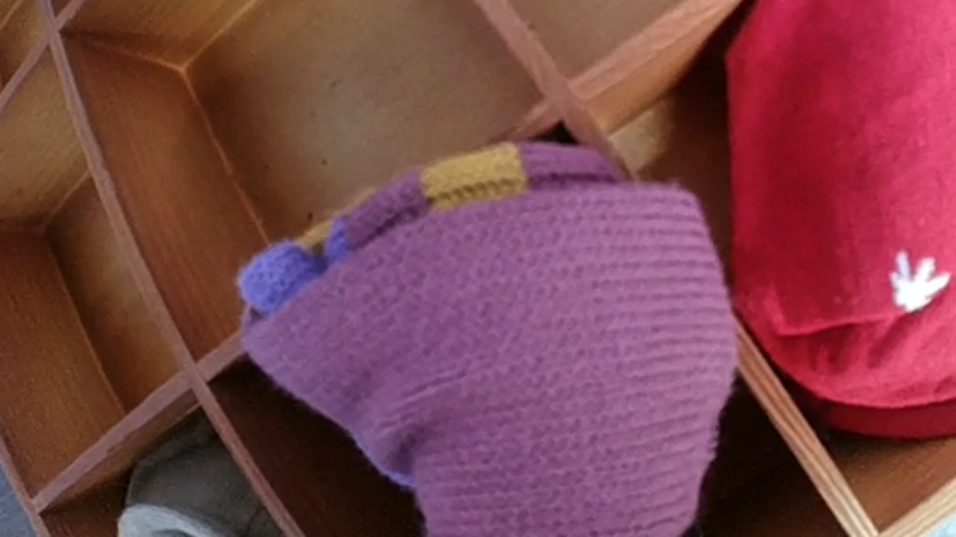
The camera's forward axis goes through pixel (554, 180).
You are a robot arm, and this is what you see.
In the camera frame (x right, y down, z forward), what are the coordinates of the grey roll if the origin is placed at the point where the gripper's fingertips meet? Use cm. (-7.1, 1.8, 0.2)
